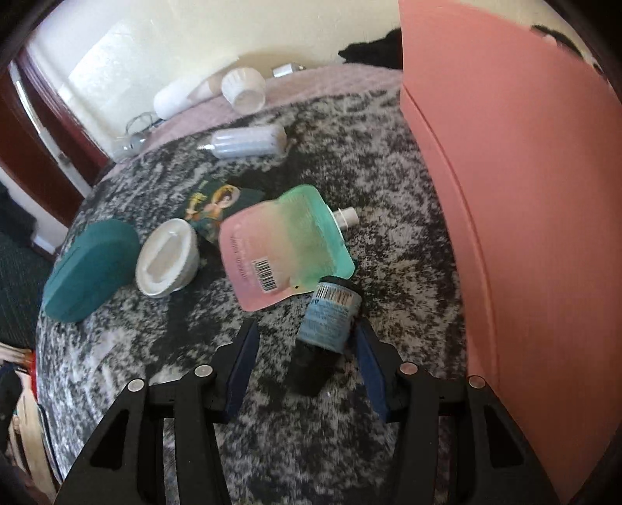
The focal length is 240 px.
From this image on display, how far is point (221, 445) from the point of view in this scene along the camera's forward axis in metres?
0.106

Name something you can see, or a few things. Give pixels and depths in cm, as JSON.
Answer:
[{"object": "small blue-labelled bottle", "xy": [330, 322], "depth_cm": 10.9}, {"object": "pink box", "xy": [505, 194], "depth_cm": 6.6}, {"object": "pouch", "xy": [283, 252], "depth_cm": 14.0}]

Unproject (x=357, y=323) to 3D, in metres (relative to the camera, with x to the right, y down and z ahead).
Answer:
(0.025, 0.028, 0.110)

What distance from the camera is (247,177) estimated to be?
7.69 inches

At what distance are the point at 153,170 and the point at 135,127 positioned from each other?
1.392 ft

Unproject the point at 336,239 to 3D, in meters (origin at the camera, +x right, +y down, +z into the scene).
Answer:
(0.019, -0.015, 0.144)

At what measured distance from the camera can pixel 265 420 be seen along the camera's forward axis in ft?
0.360

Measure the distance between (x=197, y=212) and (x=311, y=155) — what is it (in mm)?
107

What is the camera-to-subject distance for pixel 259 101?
24.9 centimetres

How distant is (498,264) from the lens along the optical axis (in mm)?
77

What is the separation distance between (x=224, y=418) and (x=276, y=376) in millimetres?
62

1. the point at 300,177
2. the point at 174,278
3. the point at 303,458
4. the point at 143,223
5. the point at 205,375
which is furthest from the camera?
the point at 143,223

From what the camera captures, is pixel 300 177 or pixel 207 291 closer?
pixel 207 291

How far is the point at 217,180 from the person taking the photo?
20.5 centimetres

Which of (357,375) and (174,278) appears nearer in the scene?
(357,375)

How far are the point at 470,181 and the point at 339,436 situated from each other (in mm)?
145

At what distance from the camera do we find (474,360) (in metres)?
0.091

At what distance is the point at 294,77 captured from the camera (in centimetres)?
29.5
